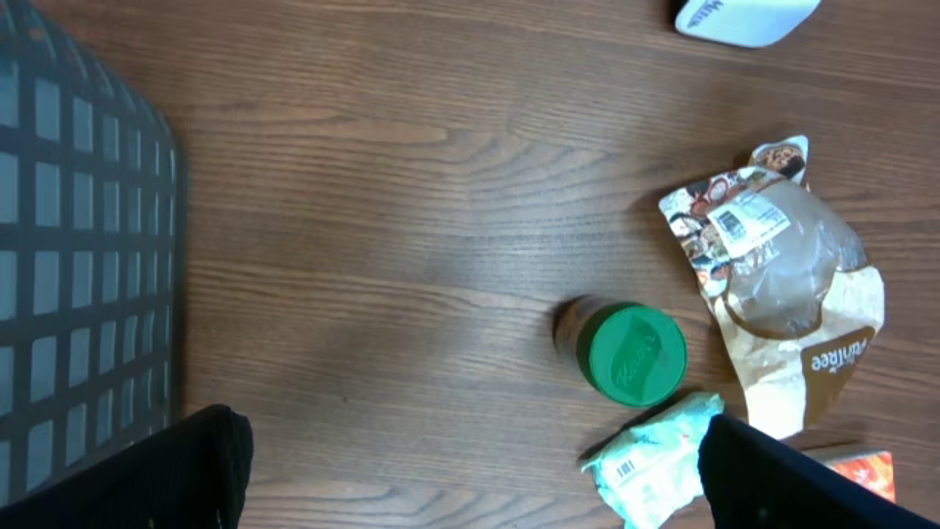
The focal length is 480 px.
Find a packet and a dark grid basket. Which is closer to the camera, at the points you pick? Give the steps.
Packet: pixel (790, 287), depth: about 35.9 cm
Dark grid basket: pixel (93, 166), depth: about 22.1 cm
Compare the depths: 22.1 < 35.9
Closer: dark grid basket
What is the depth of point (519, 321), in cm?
38.0
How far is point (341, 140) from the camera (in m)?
0.365
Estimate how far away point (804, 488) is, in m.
0.068
